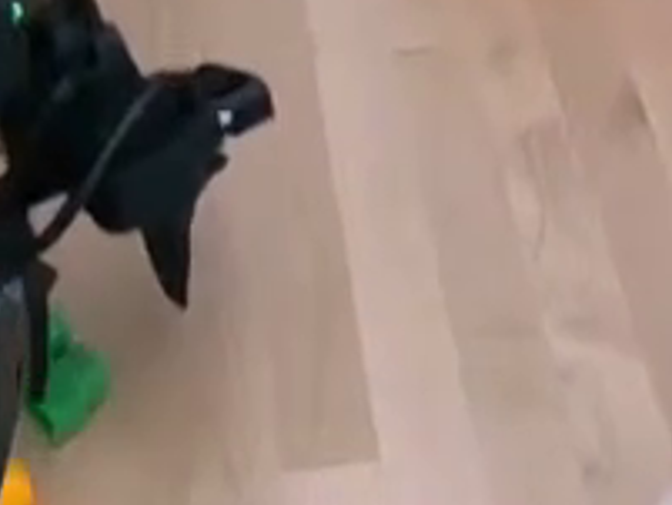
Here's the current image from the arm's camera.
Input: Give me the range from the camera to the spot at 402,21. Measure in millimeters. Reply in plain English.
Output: In this image, the depth of the spot at 402,21 is roughly 664 mm.
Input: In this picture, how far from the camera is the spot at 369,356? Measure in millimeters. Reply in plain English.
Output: The range from the camera to the spot at 369,356 is 553 mm.
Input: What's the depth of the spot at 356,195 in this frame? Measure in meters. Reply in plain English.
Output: The camera sees the spot at 356,195 at a depth of 0.60 m.
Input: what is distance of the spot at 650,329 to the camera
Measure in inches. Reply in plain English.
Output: The spot at 650,329 appears at a camera distance of 22 in.
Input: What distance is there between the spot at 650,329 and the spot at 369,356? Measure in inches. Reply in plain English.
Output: The actual distance between the spot at 650,329 and the spot at 369,356 is close to 6 in.
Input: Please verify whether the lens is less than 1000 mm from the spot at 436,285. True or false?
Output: true
